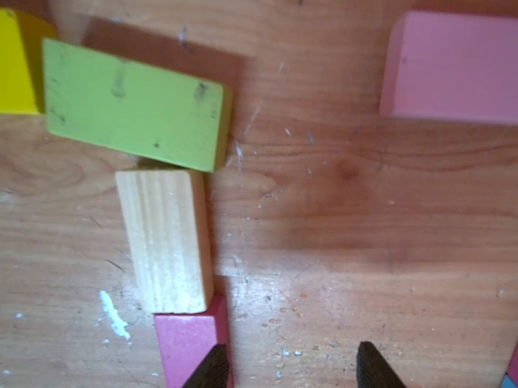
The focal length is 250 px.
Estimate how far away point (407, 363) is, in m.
0.136
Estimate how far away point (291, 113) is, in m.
0.102
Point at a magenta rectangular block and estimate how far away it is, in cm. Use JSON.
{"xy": [472, 68], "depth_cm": 8.4}
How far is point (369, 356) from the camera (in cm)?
8.5
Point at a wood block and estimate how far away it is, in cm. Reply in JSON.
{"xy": [162, 197], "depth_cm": 10.1}
